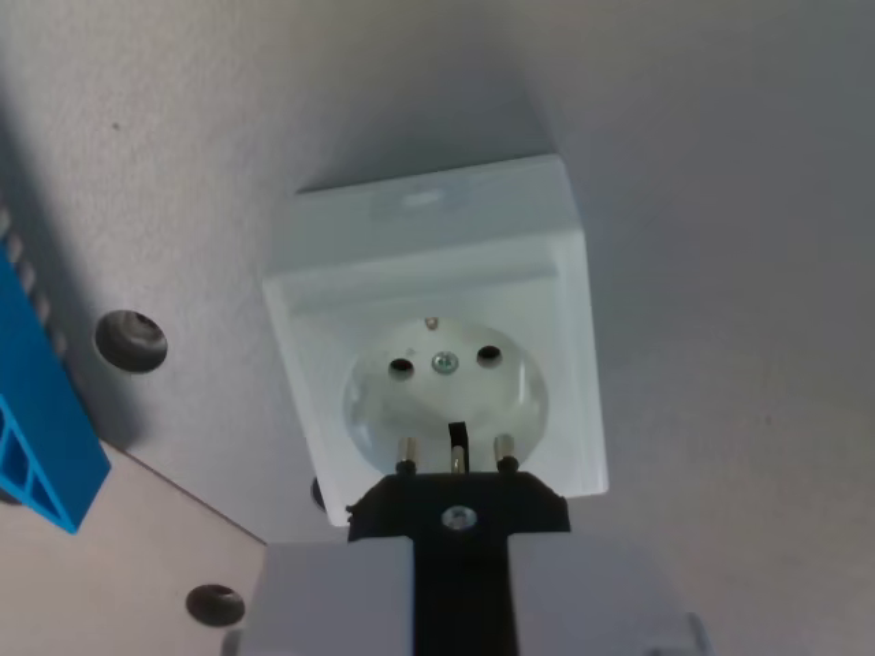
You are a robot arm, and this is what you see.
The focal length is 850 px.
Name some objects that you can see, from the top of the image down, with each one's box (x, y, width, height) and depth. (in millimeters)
white power socket: [264, 157, 343, 369]; 152 mm
blue plastic part: [0, 256, 111, 277]; 196 mm

